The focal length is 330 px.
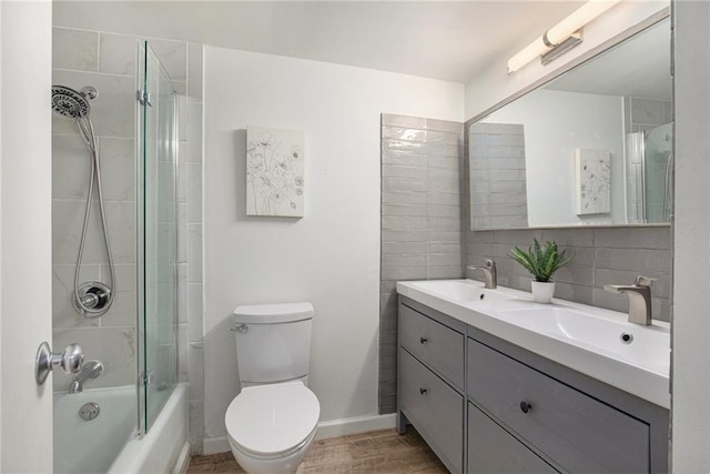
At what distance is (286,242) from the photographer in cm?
192

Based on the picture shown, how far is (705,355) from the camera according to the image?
343 mm

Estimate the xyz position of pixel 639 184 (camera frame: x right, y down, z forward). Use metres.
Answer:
(1.05, -0.19, 1.21)

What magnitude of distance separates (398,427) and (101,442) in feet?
4.98

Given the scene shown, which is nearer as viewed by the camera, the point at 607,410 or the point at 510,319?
the point at 607,410

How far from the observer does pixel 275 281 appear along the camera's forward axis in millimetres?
1900

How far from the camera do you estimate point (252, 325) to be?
1676mm

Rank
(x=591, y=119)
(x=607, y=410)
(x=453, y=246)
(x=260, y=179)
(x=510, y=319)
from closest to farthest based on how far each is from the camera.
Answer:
(x=607, y=410), (x=510, y=319), (x=591, y=119), (x=260, y=179), (x=453, y=246)

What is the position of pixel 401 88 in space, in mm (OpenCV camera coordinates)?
(297, -960, 2115)

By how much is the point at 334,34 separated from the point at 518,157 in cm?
118

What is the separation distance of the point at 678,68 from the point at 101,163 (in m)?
2.09

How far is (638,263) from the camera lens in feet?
4.05

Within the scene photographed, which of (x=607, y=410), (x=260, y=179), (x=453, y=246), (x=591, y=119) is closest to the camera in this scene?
(x=607, y=410)

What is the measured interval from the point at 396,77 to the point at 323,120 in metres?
0.57

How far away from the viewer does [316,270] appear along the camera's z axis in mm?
1969

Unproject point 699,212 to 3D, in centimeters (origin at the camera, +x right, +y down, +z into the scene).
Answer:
(37, -3, 35)

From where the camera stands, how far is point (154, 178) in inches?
57.4

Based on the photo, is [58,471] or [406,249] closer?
[58,471]

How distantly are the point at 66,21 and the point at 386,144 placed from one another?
1.72 metres

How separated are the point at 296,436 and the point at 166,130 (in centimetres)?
153

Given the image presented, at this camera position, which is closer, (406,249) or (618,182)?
(618,182)

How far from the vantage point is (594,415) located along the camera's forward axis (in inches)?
33.1

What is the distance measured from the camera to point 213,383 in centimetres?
182
